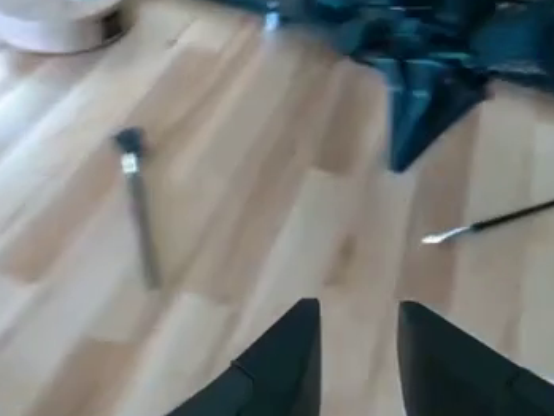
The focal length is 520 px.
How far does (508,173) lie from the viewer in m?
0.444

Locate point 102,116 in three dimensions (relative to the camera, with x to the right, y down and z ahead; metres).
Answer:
(-0.147, -0.077, 0.456)

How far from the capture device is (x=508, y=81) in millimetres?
536

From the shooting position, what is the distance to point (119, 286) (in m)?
0.348

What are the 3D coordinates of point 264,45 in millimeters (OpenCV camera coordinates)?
(-12, -168, 546)

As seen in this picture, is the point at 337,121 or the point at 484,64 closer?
the point at 484,64

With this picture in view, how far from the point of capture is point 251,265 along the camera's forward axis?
14.32 inches

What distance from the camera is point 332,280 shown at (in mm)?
359

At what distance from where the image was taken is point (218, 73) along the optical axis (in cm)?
50.7

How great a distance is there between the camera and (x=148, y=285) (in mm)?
350

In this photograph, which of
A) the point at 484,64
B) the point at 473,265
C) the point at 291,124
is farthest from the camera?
the point at 291,124

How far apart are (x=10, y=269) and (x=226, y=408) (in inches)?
13.28

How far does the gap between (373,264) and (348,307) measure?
0.139 ft

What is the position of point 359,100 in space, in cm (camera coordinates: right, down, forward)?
(8.0, -10.2, 49.6)

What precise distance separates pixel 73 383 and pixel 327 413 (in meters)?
0.149

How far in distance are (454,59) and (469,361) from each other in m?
0.289

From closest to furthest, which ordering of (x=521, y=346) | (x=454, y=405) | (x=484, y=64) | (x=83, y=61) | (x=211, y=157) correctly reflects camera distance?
(x=454, y=405) < (x=484, y=64) < (x=521, y=346) < (x=211, y=157) < (x=83, y=61)

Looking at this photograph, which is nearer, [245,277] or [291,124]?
[245,277]

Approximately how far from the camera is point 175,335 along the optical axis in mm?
326

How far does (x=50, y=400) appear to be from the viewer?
0.296 meters

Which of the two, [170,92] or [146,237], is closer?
[146,237]

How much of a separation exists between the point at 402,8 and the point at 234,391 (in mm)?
322

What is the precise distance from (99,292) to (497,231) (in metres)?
0.300
